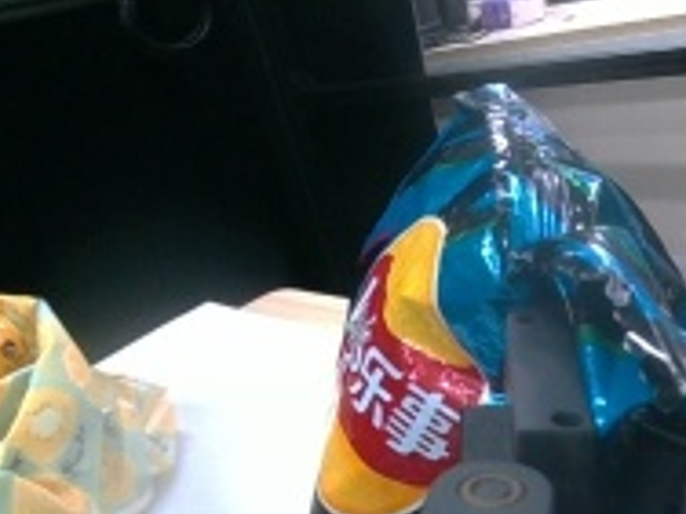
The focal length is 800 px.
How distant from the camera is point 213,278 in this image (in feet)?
6.072

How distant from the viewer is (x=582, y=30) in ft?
5.006

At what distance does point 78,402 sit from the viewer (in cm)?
47.6

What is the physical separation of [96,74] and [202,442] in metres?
1.291

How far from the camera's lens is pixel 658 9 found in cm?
151.5

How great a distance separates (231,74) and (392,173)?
0.426 m

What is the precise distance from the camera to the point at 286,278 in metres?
1.959

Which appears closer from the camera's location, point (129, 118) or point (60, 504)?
point (60, 504)

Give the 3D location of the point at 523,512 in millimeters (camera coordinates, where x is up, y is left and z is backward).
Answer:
(-21, -15, -64)

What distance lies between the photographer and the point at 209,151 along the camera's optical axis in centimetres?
185.2

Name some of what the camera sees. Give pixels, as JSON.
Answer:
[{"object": "crinkled blue chips bag", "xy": [498, 315]}]

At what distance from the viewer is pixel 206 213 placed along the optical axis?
1844mm

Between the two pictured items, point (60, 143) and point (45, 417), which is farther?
point (60, 143)

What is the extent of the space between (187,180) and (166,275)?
0.210 m

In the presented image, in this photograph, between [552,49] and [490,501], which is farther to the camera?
[552,49]

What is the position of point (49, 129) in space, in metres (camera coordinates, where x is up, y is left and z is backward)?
(0.234, 0.533, -1.635)

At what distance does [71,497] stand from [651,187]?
1404 millimetres

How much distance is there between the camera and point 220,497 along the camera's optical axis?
19.14 inches
